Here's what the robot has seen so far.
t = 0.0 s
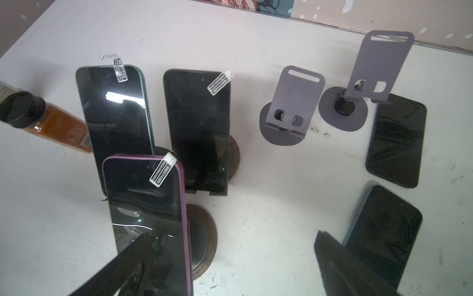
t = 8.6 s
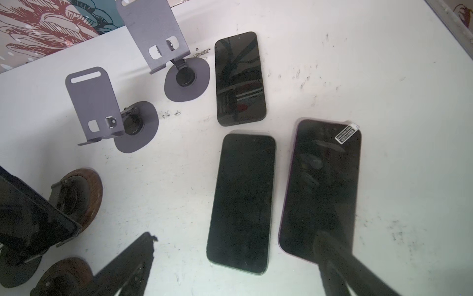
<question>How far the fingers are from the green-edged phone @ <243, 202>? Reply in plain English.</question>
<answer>Estimated at 4 in.</answer>
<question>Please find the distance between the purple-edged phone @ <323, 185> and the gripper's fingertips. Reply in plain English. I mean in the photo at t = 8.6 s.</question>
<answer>It measures 5 in.</answer>
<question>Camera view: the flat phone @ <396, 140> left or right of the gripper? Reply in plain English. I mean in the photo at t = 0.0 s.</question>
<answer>It's right for the flat phone @ <396, 140>.</answer>
